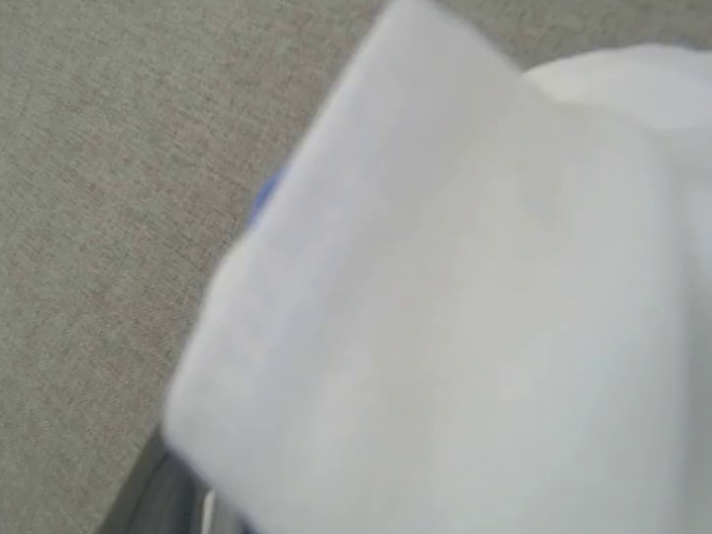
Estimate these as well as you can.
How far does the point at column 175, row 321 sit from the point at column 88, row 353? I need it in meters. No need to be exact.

0.03 meters

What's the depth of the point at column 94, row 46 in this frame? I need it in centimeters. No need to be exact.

14 centimeters

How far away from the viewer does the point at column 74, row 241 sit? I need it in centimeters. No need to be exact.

13 centimeters

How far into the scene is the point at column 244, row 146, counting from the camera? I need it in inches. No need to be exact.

5 inches

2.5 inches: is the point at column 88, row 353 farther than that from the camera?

Yes

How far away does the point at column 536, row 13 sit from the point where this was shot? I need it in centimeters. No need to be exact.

11 centimeters

